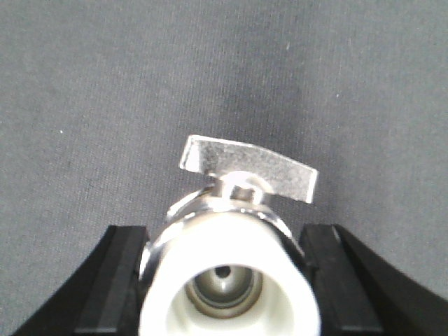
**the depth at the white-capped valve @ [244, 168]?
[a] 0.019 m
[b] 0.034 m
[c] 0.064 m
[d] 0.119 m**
[d]

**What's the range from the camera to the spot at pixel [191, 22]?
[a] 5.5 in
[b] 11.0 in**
[b]

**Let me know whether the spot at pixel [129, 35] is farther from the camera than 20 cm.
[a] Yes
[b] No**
[a]

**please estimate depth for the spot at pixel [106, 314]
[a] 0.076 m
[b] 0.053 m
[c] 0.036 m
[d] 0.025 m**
[a]

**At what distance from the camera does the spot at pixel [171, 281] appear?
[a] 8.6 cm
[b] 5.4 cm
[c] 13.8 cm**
[a]

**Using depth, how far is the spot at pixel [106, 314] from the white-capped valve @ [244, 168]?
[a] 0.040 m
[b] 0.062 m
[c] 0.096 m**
[b]

